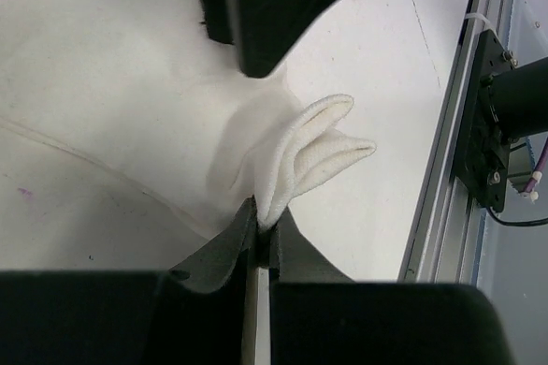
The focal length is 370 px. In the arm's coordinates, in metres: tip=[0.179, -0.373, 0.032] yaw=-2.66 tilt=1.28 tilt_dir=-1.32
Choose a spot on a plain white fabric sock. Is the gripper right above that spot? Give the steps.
Plain white fabric sock: at (304, 153)
Where the gripper would land: (268, 207)
Error right in the image: about 0.004 m
Error up in the image: about 0.019 m
Image right, in the arm's axes = (cos(yaw), sin(yaw)) = (cos(-2.66), sin(-2.66)) = (-0.886, -0.463)
Image up, in the arm's axes = (-sin(yaw), cos(yaw)) = (0.463, -0.886)
Move = error right * image right + error up * image up = 0.004 * (-0.886, -0.463) + 0.019 * (0.463, -0.886) = (0.005, -0.019) m
Target = tip + move = (0.179, -0.373) + (0.005, -0.019) = (0.184, -0.392) m
Length of the move = sqrt(0.005^2 + (-0.019)^2) = 0.01965 m
Lined up (within 0.02 m)? 0.01965 < 0.02, so yes
